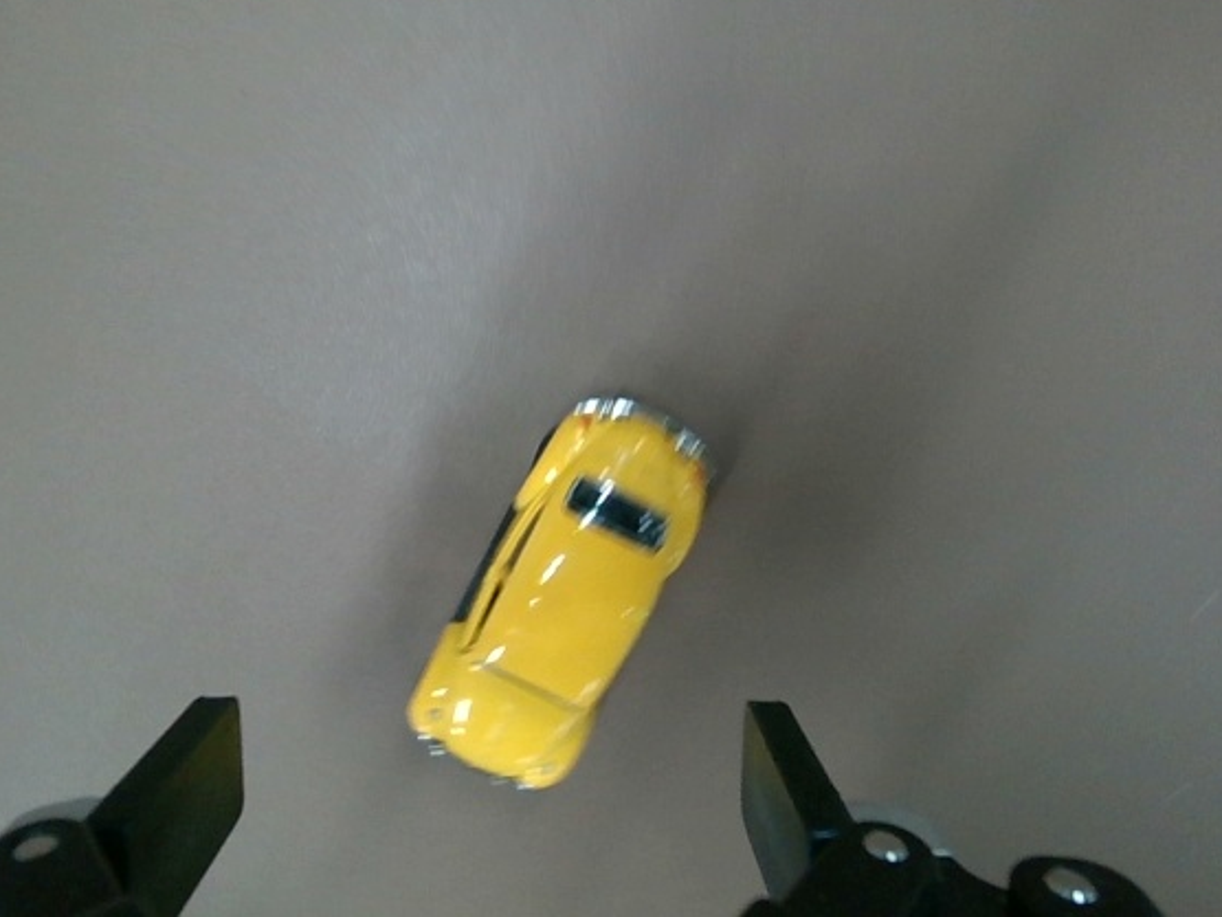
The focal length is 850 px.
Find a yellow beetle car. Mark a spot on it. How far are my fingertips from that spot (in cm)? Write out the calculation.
Where the fingertips would meet: at (496, 721), depth ~ 16.4 cm
Yellow beetle car: at (603, 515), depth ~ 21.2 cm
Forward = object depth - fingertip depth = 21.2 - 16.4 = 4.8 cm
Right of the fingertips ~ 2.4 cm
Down from the fingertips ~ -3.3 cm
Distance = sqrt(forward**2 + right**2 + down**2) = sqrt(4.8**2 + 2.4**2 + (-3.3)**2) = 6.3 cm
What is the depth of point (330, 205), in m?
0.23
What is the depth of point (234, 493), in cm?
24.2
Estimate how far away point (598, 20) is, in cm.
22.3
